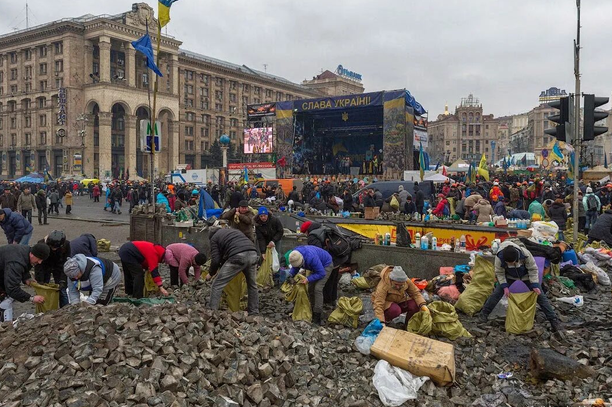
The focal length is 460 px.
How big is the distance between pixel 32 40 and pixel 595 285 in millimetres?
70444

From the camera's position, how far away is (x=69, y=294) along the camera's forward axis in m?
6.23

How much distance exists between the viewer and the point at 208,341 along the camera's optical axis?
503 centimetres

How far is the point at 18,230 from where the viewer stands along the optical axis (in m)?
10.8

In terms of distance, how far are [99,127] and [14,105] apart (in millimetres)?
16359

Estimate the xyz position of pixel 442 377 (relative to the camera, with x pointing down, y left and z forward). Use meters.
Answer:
(1.89, -1.48, 4.99)

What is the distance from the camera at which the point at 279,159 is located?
40.6m

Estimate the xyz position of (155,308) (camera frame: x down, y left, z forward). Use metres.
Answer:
(1.35, 1.92, 5.88)

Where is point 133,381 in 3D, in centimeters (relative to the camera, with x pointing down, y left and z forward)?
(164, 159, 424)

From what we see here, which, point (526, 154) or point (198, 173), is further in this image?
point (526, 154)

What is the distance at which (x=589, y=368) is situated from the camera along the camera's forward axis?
521cm

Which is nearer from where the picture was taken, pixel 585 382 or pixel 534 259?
pixel 585 382

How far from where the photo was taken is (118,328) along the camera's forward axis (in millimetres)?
5101

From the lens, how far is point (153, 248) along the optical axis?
7488 mm

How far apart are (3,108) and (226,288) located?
237ft

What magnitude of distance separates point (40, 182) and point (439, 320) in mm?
42530

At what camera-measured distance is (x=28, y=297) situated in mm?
5948

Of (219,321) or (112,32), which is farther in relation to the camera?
(112,32)

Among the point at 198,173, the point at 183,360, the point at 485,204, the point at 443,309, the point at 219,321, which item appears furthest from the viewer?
the point at 198,173

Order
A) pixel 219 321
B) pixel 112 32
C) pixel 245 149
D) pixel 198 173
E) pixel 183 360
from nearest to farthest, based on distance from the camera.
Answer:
pixel 183 360, pixel 219 321, pixel 198 173, pixel 245 149, pixel 112 32

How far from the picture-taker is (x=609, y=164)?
211 ft

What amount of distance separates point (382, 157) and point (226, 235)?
35.2 m

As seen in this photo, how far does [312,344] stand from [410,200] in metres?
11.4
